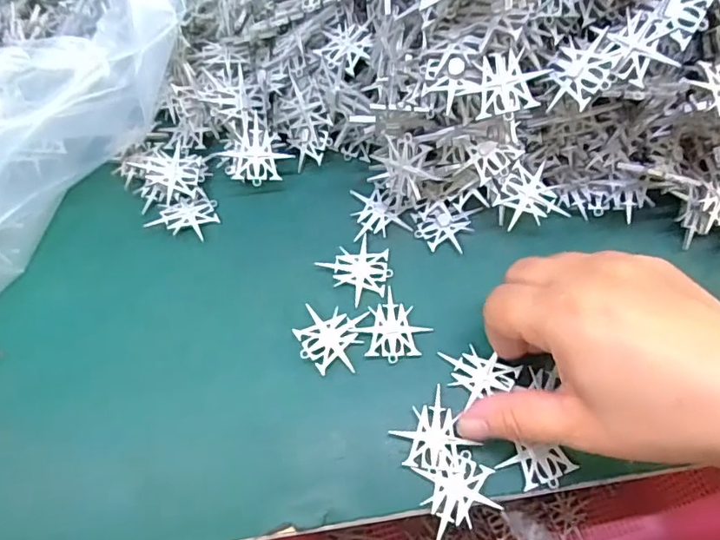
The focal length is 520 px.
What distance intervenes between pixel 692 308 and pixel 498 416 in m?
0.086

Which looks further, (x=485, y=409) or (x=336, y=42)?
(x=336, y=42)

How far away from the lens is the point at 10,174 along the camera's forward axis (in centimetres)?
30.8

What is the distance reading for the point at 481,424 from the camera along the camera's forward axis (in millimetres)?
228

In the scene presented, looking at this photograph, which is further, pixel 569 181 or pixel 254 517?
pixel 569 181

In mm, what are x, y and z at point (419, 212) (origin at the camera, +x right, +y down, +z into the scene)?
(34, -33, 300)

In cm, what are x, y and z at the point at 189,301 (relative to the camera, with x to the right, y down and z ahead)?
(-9.4, 1.7, 28.8)

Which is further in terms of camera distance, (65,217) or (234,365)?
(65,217)

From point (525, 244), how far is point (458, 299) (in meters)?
0.053

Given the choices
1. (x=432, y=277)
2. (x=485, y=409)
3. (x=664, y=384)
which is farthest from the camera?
(x=432, y=277)

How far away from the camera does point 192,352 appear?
27.5cm

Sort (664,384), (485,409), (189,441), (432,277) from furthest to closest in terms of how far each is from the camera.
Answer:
(432,277)
(189,441)
(485,409)
(664,384)

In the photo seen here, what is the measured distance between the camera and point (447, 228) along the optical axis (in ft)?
0.972

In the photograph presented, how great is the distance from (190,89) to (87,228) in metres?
0.103

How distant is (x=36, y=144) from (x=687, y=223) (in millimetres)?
375

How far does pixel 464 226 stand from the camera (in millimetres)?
297

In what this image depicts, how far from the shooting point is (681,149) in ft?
0.922

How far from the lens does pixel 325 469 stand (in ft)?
0.807

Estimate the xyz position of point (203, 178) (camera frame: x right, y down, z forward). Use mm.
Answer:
(-94, -55, 316)

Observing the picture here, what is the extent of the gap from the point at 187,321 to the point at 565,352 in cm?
19.1

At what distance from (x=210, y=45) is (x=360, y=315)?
19.1 centimetres

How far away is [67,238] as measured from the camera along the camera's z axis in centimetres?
30.9

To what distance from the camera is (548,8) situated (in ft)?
0.807
